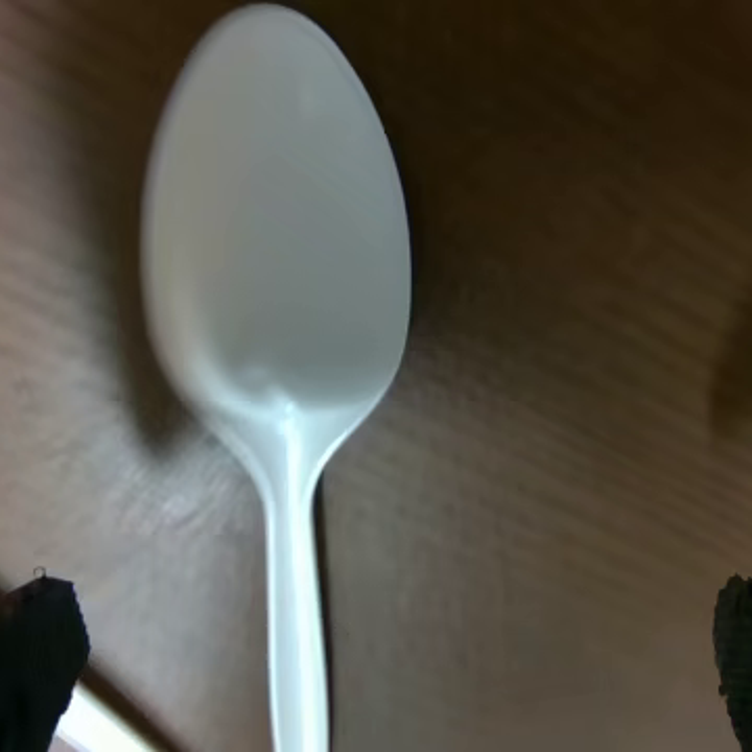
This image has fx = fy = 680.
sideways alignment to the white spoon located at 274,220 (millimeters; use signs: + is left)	16
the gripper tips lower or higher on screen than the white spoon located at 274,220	lower
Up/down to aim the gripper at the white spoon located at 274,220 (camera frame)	up
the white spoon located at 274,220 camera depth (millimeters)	99
